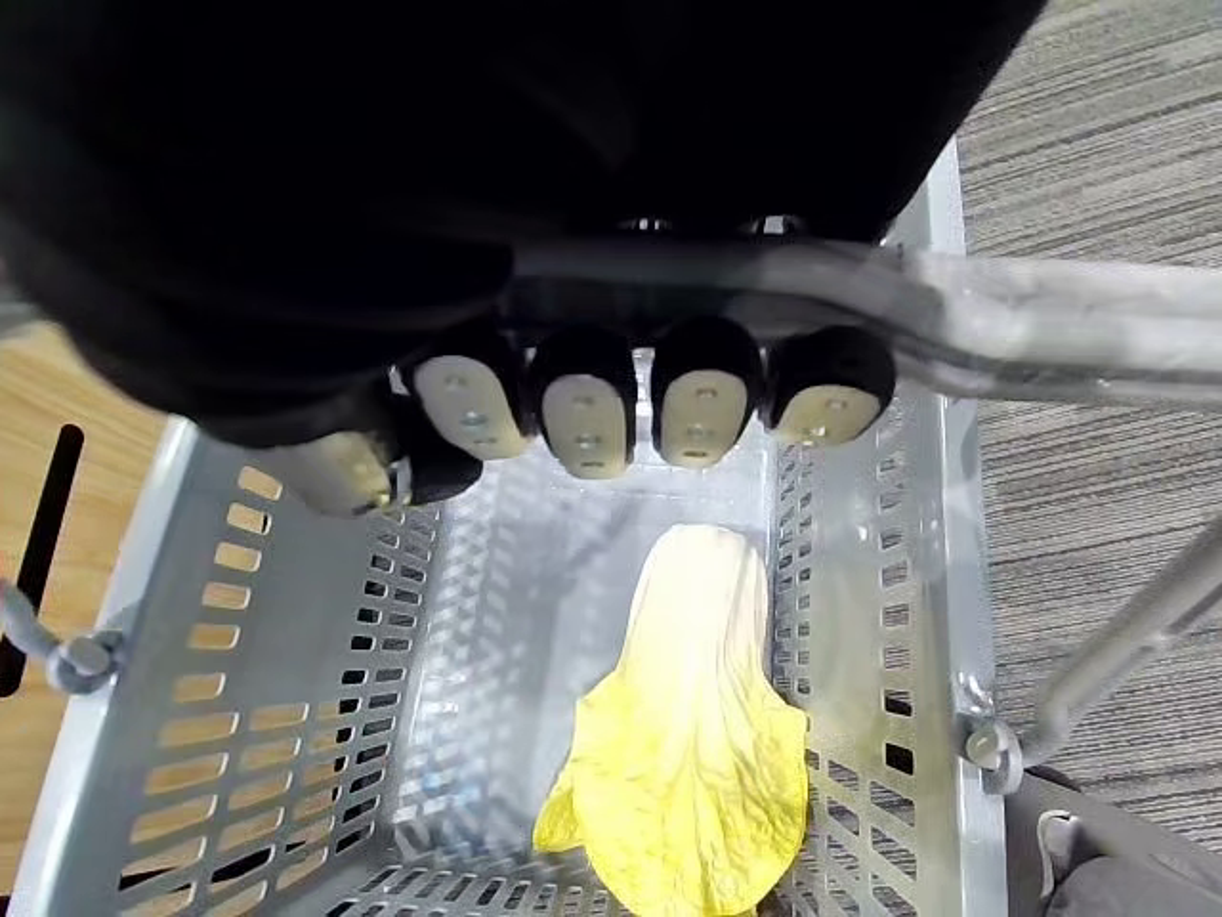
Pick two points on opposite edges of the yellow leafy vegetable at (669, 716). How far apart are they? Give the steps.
Real size ≈ 10.7 cm
Edge pixels: (593, 690), (802, 763)
Size in pixels = sqrt((802 - 593)^2 + (763 - 690)^2) = 221 px
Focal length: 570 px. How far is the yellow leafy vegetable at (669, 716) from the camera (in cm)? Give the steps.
Distance = focal length * real size / size in pixels = 570 * 10.7 / 221 = 27.6 cm
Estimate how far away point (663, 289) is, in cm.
7.6
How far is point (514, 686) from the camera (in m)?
0.34
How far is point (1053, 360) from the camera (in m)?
0.08
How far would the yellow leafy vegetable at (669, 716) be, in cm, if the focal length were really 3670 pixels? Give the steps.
Distance = focal length * real size / size in pixels = 3670 * 10.7 / 221 = 177.7 cm
